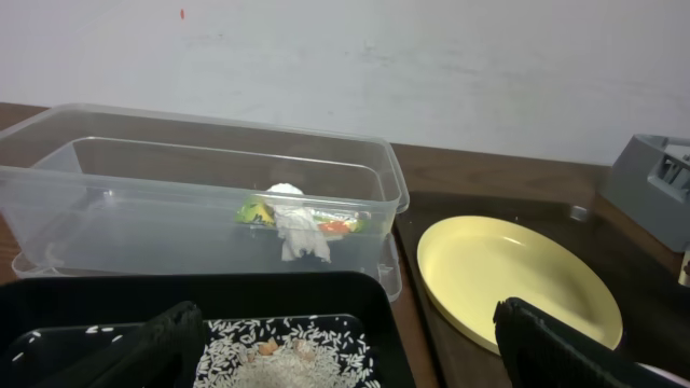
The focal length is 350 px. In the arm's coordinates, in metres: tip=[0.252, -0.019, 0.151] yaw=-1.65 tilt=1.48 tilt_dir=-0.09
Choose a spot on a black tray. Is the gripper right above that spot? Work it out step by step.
Black tray: pixel (54, 306)
Going straight down, the gripper lands: below the picture
Offset right in the picture ≈ -0.180 m
Offset up in the picture ≈ 0.097 m
Picture right, in the arm's axes = (cos(yaw), sin(yaw)) = (cos(-1.65), sin(-1.65)) = (-0.079, -0.997)
Picture up, in the arm's axes = (-sin(yaw), cos(yaw)) = (0.997, -0.079)
Move = offset right × picture right + offset up × picture up = -0.180 × (-0.079, -0.997) + 0.097 × (0.997, -0.079) = (0.111, 0.172) m
Goal = tip + move = (0.252, -0.019) + (0.111, 0.172) = (0.363, 0.153) m
Length of the move = √(0.111² + 0.172²) = 0.205 m
Lined up (within 0.02 m)? 0.205 ≥ 0.02, so no
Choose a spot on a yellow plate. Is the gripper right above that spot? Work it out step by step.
Yellow plate: pixel (490, 262)
Going straight down, the gripper lands: below the picture
Offset right in the picture ≈ 0.176 m
Offset up in the picture ≈ 0.214 m
Picture right, in the arm's axes = (cos(yaw), sin(yaw)) = (cos(-1.65), sin(-1.65)) = (-0.079, -0.997)
Picture up, in the arm's axes = (-sin(yaw), cos(yaw)) = (0.997, -0.079)
Move = offset right × picture right + offset up × picture up = 0.176 × (-0.079, -0.997) + 0.214 × (0.997, -0.079) = (0.199, -0.192) m
Goal = tip + move = (0.252, -0.019) + (0.199, -0.192) = (0.451, -0.211) m
Length of the move = √(0.199² + (-0.192)²) = 0.277 m
Lined up (within 0.02 m)? 0.277 ≥ 0.02, so no
